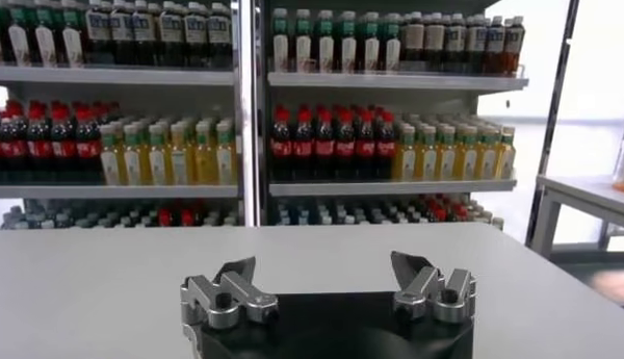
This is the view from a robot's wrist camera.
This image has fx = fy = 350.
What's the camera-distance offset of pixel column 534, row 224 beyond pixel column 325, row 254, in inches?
Around 24.5 inches.
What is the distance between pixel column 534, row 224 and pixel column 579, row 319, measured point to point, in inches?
Around 35.1 inches.
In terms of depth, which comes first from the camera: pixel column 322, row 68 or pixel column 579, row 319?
Pixel column 579, row 319.
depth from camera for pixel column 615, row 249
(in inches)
Around 82.6 inches.
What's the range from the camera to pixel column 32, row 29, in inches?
Around 41.2 inches.
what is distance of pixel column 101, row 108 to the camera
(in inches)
Around 47.1 inches.
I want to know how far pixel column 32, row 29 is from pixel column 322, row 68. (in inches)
Around 34.5 inches.
